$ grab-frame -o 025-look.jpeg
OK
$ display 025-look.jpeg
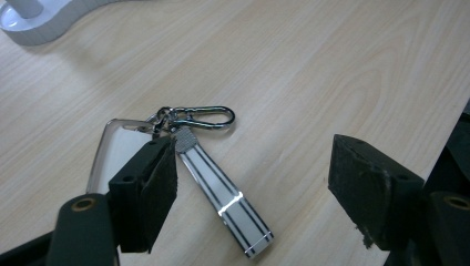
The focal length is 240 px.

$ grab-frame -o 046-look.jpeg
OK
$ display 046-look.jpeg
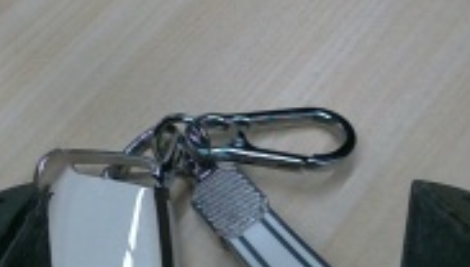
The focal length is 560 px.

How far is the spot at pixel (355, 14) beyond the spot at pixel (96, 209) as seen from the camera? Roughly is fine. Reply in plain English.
The camera's distance to the spot at pixel (355, 14) is greater than its distance to the spot at pixel (96, 209) by 4 cm.
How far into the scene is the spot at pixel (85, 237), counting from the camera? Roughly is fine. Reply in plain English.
The estimated depth of the spot at pixel (85, 237) from the camera is 14 cm.
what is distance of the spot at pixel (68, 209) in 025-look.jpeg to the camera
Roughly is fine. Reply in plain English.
From the lens, the spot at pixel (68, 209) in 025-look.jpeg is about 6 cm away.
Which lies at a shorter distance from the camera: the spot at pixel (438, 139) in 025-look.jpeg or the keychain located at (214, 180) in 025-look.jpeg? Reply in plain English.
Of the two, the spot at pixel (438, 139) in 025-look.jpeg and the keychain located at (214, 180) in 025-look.jpeg, the one nearest the camera is the keychain located at (214, 180) in 025-look.jpeg.
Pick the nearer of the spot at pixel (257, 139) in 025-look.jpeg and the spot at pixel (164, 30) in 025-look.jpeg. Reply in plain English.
Comparing how far the spot at pixel (257, 139) in 025-look.jpeg and the spot at pixel (164, 30) in 025-look.jpeg are from the camera, the nearer is the spot at pixel (257, 139) in 025-look.jpeg.
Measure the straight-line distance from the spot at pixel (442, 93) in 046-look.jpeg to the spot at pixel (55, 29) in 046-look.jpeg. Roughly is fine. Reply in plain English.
The estimated distance from the spot at pixel (55, 29) in 046-look.jpeg to the spot at pixel (442, 93) in 046-look.jpeg is 12 cm.
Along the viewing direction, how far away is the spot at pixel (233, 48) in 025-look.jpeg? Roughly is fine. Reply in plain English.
Measured from the camera, the spot at pixel (233, 48) in 025-look.jpeg is 20 cm away.
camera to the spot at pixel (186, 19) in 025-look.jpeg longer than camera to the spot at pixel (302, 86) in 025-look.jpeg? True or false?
True
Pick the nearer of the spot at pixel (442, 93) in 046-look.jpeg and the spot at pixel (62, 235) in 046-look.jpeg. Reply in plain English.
Of the spot at pixel (442, 93) in 046-look.jpeg and the spot at pixel (62, 235) in 046-look.jpeg, nearest the camera position is the spot at pixel (62, 235) in 046-look.jpeg.
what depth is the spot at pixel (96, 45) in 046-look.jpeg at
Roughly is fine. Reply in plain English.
The z-distance from the camera to the spot at pixel (96, 45) in 046-look.jpeg is 18 cm.
